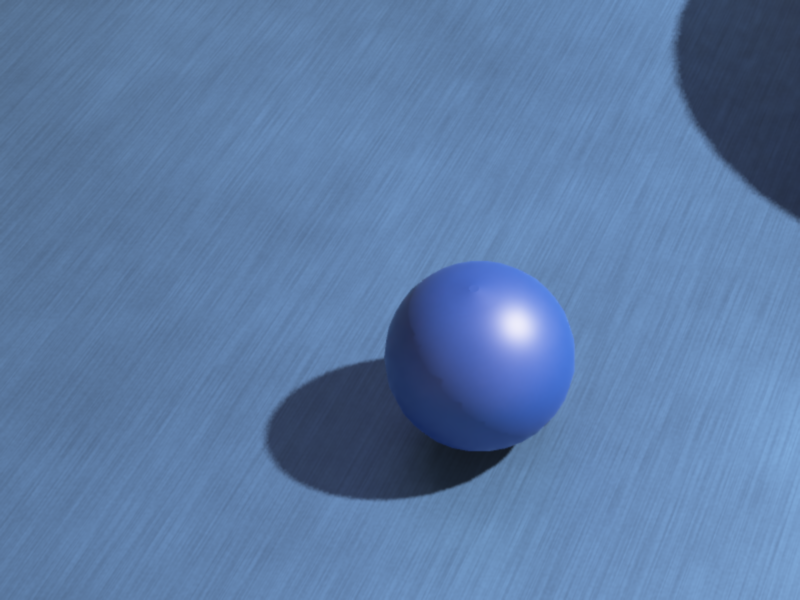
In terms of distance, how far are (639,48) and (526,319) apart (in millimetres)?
145

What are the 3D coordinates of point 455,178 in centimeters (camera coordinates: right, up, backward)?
(1.4, 3.1, -40.3)

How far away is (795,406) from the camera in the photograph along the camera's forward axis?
1.115 feet

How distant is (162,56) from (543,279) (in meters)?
0.143

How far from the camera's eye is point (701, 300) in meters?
0.364

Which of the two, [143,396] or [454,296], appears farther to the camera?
[143,396]

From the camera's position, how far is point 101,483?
342 mm

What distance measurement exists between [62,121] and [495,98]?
0.390ft

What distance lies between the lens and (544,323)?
31.7 centimetres

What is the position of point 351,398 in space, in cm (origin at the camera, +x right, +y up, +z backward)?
(-1.1, -2.2, -35.3)

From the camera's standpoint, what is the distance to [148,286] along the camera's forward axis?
385mm

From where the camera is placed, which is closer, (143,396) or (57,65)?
(143,396)

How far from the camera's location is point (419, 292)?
1.062 ft

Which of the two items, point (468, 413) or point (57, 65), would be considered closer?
point (468, 413)

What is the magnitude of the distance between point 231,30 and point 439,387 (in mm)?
181

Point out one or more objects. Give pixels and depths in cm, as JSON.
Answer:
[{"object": "ball", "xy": [479, 356], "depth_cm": 31.1}]

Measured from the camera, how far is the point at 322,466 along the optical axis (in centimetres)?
34.0

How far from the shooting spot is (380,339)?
365 mm
